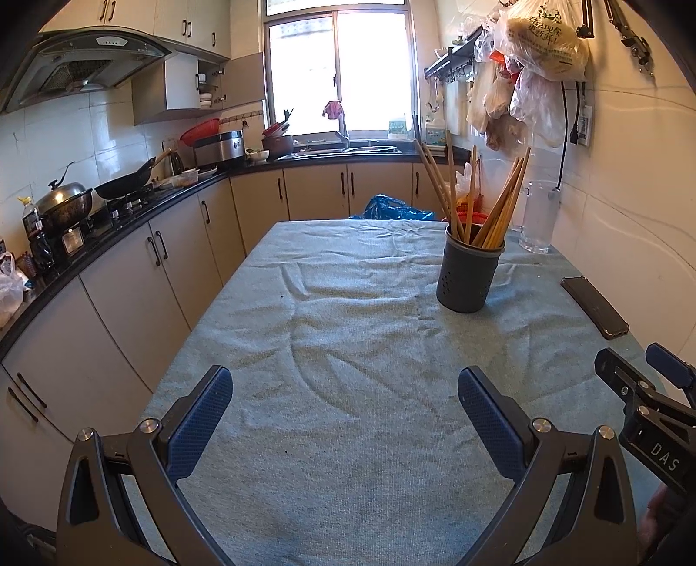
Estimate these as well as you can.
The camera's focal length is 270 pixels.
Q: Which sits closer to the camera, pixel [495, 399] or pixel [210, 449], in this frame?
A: Pixel [495, 399], it seems.
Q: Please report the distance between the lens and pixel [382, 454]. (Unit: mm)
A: About 195 millimeters from the camera.
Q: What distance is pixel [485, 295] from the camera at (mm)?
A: Somewhere near 332 millimeters.
